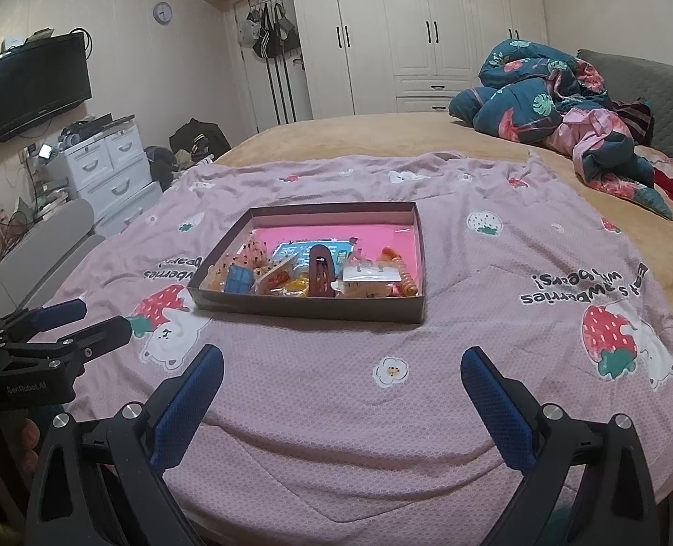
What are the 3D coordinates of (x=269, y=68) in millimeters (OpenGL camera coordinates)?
(-771, 2310, -2675)

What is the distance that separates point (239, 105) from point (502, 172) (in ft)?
10.897

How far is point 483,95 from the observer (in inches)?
41.15

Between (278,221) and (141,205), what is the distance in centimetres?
135.4

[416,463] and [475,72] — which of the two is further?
[475,72]

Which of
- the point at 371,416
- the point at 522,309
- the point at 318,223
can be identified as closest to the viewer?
the point at 371,416

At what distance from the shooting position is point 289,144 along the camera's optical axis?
3.737ft

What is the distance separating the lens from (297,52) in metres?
2.511

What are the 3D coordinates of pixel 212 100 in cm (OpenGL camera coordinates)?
(-128.3, 176.0, -244.7)

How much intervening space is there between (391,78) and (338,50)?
54.6 centimetres

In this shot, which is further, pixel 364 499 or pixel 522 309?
pixel 522 309

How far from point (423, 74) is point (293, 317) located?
2.666 metres

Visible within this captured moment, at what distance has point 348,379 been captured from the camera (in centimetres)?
26.6

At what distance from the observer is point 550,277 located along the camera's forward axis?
319mm

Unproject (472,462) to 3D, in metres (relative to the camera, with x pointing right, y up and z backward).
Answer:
(0.104, -0.148, -0.174)

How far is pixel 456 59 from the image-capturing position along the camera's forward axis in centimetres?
194.3

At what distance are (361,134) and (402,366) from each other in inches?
43.65

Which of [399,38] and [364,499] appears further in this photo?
[399,38]

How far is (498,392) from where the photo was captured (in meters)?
0.079

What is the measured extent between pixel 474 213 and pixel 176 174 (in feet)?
5.834

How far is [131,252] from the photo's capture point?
1.720ft

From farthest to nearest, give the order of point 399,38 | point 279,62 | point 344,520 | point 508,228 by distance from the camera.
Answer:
1. point 279,62
2. point 399,38
3. point 508,228
4. point 344,520

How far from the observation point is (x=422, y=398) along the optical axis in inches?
9.22
